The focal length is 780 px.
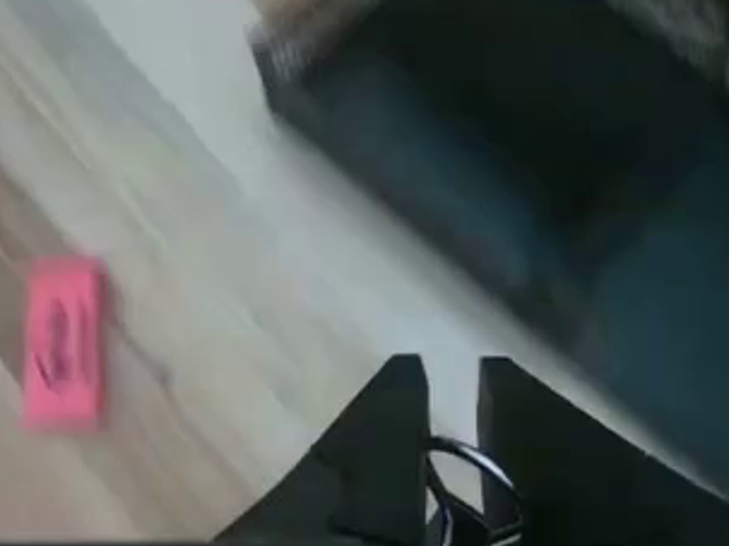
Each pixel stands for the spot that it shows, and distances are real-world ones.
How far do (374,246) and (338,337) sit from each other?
0.100ft

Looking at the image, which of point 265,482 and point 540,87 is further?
point 540,87

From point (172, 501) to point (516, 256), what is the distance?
4.82 inches

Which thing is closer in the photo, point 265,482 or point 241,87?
point 265,482

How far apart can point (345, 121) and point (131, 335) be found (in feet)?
0.308

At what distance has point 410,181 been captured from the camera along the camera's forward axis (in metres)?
0.243

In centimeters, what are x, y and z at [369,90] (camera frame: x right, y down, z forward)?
(0.2, -6.0, 25.2)

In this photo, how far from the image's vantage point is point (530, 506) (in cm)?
7.8

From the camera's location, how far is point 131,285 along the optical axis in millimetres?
240

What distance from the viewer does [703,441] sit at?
0.217 meters

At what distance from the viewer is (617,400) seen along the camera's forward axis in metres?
0.223

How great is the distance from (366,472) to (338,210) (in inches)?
7.01

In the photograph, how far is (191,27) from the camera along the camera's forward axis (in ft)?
0.866

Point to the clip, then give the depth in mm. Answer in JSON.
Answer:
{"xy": [465, 499], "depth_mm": 220}

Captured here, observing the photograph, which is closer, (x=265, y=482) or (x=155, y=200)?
(x=265, y=482)

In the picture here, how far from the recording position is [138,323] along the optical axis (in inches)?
9.31

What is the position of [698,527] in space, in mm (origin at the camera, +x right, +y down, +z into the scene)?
(26, 20, 61)

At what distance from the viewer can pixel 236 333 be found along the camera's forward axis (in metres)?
0.235
